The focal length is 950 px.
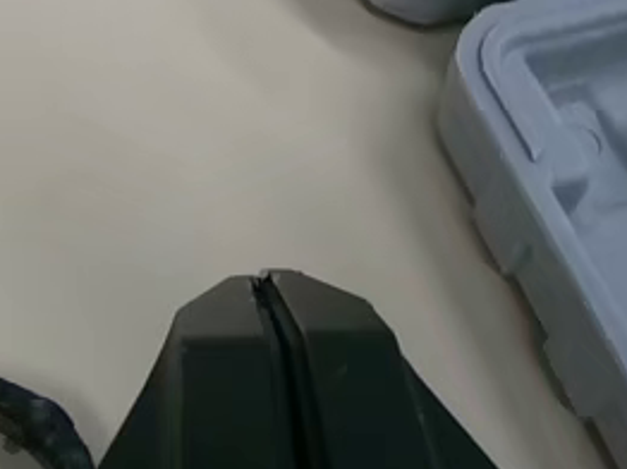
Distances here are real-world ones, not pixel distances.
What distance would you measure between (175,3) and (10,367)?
82mm

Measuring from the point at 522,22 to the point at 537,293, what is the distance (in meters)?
0.046

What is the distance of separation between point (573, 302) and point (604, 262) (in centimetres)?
2.2

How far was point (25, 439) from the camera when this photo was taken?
0.136 metres

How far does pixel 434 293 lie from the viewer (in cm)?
16.1

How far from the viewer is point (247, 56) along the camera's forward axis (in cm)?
18.1

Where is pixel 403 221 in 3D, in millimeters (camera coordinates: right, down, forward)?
(15, -2, 168)

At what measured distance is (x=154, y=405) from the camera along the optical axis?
0.238 ft

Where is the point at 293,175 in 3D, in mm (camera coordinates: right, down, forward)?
(-4, -11, 169)

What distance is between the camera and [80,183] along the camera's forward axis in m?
0.161

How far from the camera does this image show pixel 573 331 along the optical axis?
144 millimetres

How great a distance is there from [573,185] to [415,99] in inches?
1.61

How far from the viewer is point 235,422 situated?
6.6 centimetres

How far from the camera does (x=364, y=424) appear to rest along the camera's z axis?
0.067 metres

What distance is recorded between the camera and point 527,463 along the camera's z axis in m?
0.148

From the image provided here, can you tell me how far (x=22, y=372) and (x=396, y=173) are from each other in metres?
0.074

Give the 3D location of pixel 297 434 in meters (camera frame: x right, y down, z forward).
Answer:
(-0.001, 0.014, 0.067)
